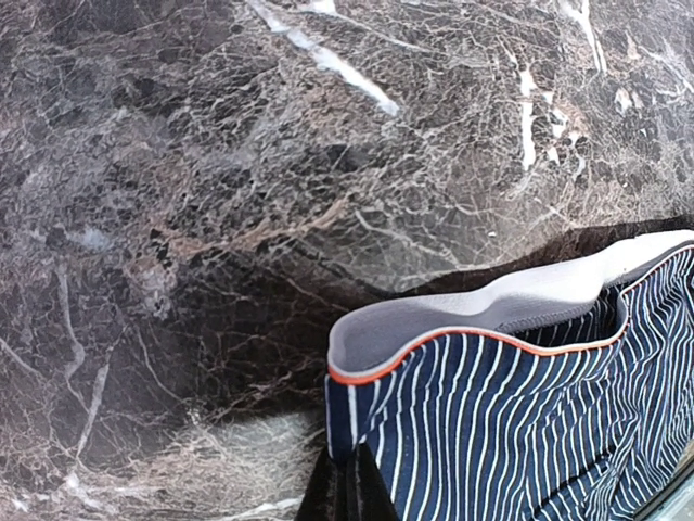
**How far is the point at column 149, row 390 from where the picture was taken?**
approximately 104 millimetres

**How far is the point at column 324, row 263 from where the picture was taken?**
approximately 111 millimetres

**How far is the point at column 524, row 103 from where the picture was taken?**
approximately 117 millimetres

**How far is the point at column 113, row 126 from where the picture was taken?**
approximately 90 millimetres

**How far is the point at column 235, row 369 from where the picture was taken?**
approximately 110 millimetres

